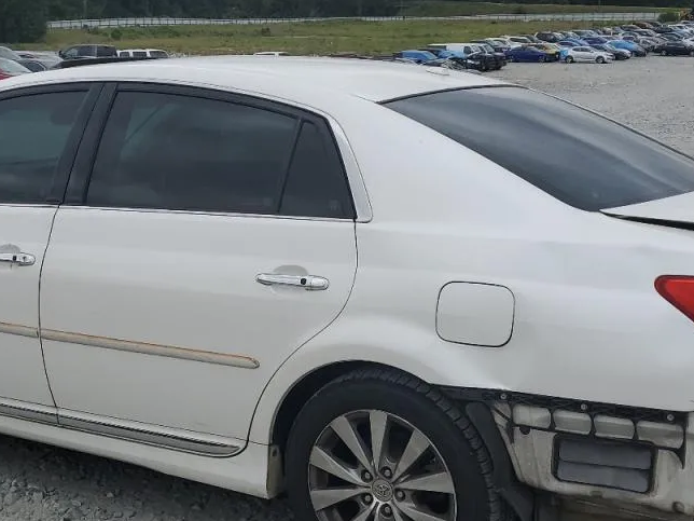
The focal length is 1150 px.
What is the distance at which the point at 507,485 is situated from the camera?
3289 millimetres

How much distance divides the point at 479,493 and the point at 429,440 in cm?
21

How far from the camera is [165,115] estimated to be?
406 centimetres

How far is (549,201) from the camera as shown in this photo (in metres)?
3.36

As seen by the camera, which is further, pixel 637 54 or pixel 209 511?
pixel 637 54

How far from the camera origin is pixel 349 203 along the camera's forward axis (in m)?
3.57

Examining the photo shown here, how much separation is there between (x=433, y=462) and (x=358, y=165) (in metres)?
0.95

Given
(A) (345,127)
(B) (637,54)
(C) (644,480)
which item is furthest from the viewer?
(B) (637,54)

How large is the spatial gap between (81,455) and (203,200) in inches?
60.3

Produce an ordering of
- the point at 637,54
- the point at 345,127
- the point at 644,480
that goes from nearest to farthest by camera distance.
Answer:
the point at 644,480, the point at 345,127, the point at 637,54

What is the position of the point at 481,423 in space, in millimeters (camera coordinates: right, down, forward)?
(382, 464, 3263)

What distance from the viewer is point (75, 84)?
4299 mm

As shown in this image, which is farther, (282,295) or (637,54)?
(637,54)

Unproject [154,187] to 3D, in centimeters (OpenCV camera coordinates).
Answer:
(-67, -25, 397)

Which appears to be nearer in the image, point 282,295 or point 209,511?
point 282,295

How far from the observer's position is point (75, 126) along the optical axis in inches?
167

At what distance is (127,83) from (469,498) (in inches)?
77.1

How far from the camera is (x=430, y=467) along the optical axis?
339 cm

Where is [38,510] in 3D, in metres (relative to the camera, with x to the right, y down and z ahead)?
(-1.17, 0.95, 4.29)

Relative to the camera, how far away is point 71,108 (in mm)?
4277

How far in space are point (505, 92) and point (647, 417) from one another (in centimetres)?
171

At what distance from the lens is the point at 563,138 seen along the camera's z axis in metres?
3.94

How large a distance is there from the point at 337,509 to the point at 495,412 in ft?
2.30
